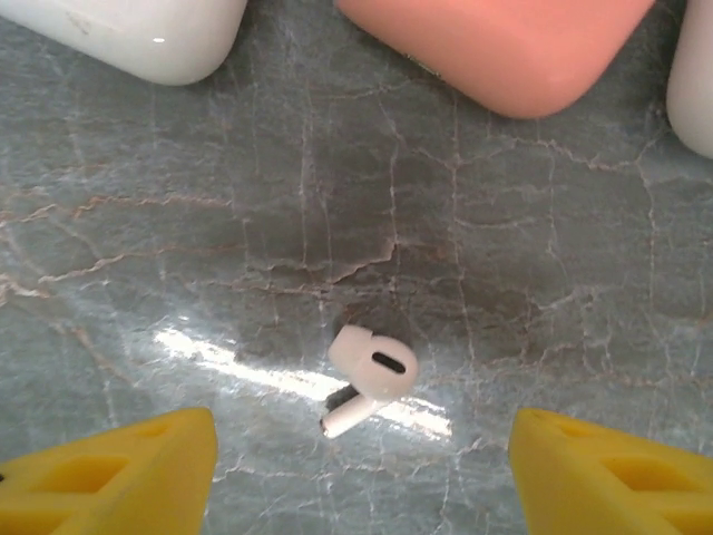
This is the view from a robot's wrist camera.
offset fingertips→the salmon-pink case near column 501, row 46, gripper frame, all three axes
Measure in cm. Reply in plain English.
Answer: To land the fingertips on the salmon-pink case near column 501, row 46, translate the gripper 2.5 cm to the right, 7.4 cm up and 1.8 cm forward.
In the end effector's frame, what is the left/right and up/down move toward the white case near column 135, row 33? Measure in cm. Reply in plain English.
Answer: The alignment correction needed for the white case near column 135, row 33 in the tool frame is 4.3 cm to the left and 7.6 cm up.
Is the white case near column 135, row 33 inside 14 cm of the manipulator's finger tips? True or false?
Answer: true
